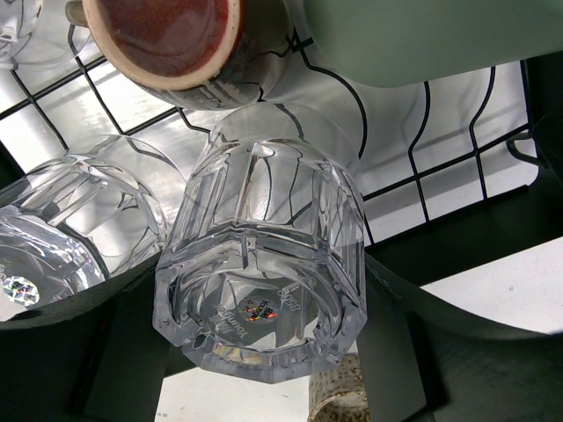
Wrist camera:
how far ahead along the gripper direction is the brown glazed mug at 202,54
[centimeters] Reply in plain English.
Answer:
In the gripper's forward direction, the gap from the tips to the brown glazed mug at 202,54 measures 1.0 cm.
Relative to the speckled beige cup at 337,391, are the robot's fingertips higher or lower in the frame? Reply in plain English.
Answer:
The robot's fingertips are higher in the frame.
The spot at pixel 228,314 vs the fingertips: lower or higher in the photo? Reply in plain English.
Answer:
In the photo, the spot at pixel 228,314 appears lower than the fingertips.
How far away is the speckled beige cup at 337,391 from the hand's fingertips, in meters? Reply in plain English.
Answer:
The gap between the jaw tips and the speckled beige cup at 337,391 is about 0.157 m.
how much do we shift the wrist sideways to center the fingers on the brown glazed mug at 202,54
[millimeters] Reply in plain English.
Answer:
The horizontal offset in the image from the tool tip to the brown glazed mug at 202,54 is 15 mm to the left.
